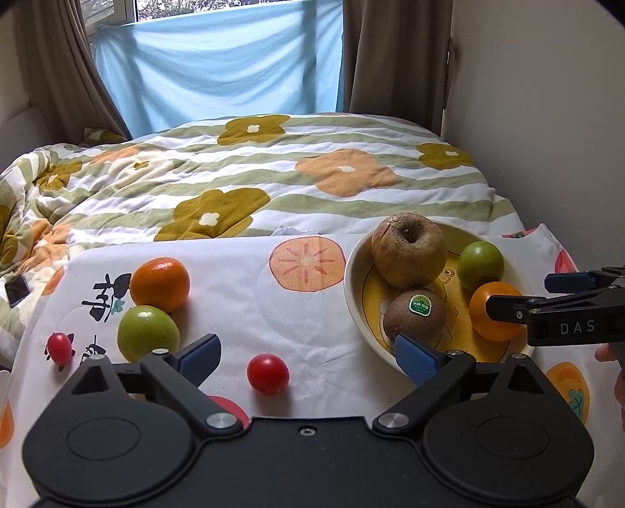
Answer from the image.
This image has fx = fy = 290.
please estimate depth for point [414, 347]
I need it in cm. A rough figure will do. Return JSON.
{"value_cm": 12}

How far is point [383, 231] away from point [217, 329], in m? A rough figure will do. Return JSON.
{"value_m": 0.18}

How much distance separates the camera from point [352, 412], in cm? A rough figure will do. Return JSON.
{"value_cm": 21}

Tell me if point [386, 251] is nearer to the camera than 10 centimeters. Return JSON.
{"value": false}

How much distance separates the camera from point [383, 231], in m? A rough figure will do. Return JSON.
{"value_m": 0.26}

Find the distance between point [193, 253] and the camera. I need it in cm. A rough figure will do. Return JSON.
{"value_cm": 33}

